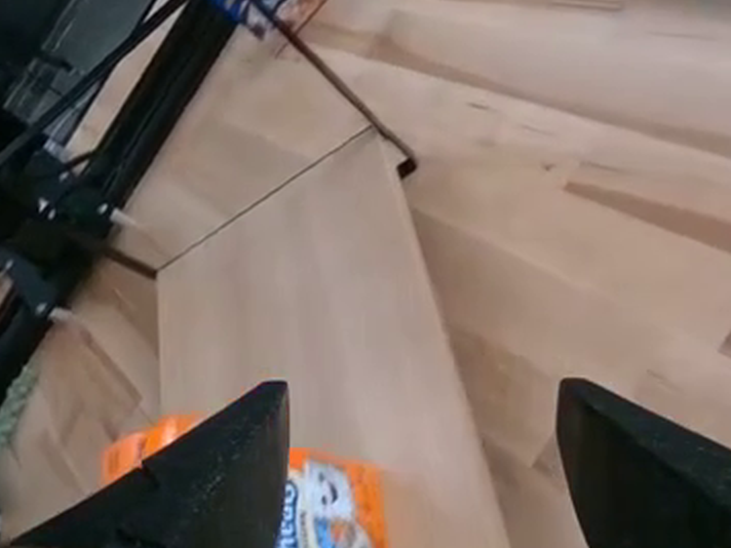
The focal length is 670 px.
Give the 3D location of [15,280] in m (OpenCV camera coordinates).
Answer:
(-0.345, 0.006, 0.655)

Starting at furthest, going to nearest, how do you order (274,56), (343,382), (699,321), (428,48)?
(274,56) → (428,48) → (343,382) → (699,321)

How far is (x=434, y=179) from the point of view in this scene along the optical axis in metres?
0.43

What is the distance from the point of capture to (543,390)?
1.090ft

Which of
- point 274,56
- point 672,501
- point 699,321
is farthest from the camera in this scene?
point 274,56

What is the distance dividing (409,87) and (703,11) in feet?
0.62

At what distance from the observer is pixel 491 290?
372 millimetres

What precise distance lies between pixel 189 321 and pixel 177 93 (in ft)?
0.96

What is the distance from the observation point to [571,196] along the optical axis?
0.36 meters

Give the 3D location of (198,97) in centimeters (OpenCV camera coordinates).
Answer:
(-15.9, -16.7, 63.7)

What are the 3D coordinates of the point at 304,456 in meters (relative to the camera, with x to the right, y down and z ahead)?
(-0.026, 0.078, 0.283)

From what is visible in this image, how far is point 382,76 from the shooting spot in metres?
0.49

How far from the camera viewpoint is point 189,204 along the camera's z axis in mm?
577

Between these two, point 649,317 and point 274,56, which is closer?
point 649,317

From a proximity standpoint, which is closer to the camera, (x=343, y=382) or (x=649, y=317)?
(x=649, y=317)

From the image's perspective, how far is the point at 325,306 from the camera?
0.38 metres

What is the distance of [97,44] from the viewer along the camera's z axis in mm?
3024

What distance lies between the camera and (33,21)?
3.32m

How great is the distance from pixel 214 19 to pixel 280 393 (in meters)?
0.62

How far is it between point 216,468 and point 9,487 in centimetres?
60.9

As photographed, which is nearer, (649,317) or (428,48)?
(649,317)

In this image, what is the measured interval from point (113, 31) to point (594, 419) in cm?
330.2

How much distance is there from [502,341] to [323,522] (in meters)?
0.14
